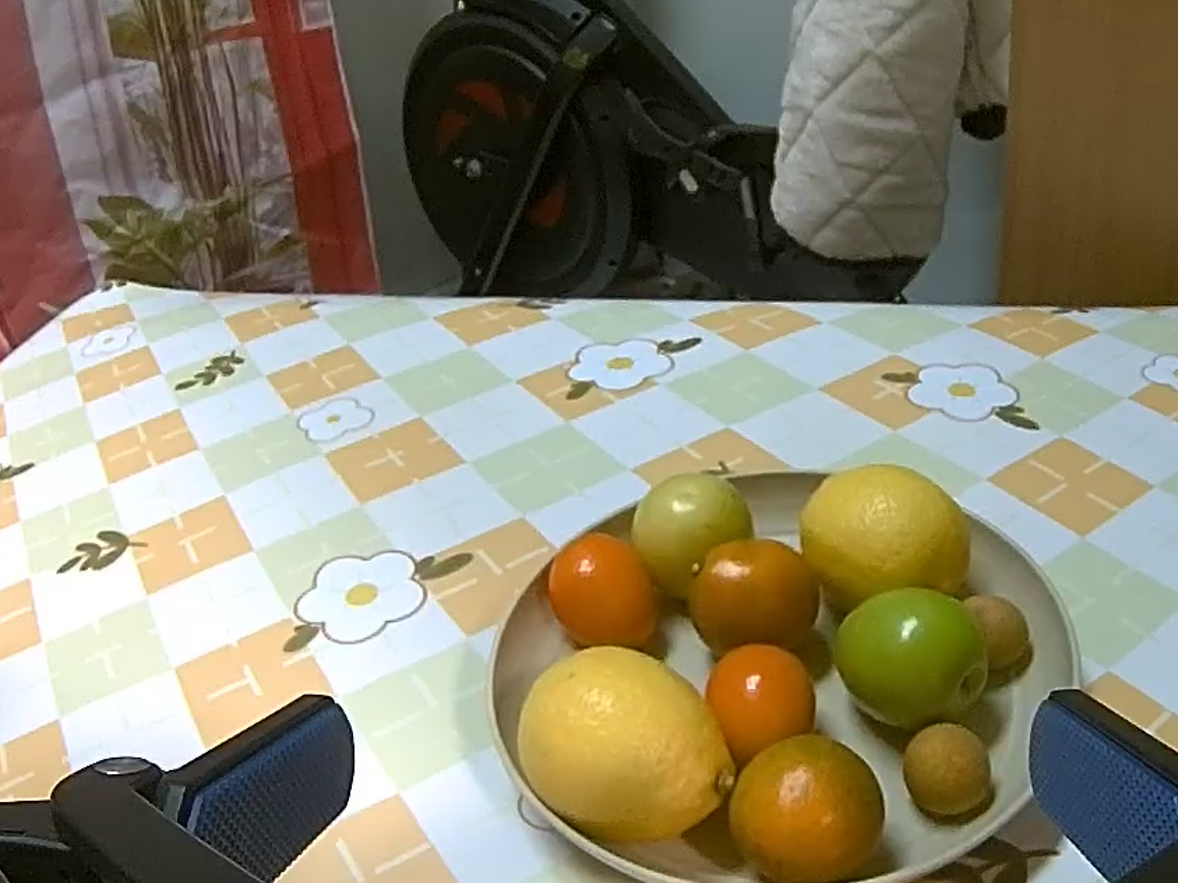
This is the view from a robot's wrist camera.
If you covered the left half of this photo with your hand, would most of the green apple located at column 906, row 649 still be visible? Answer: yes
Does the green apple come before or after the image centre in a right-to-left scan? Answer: before
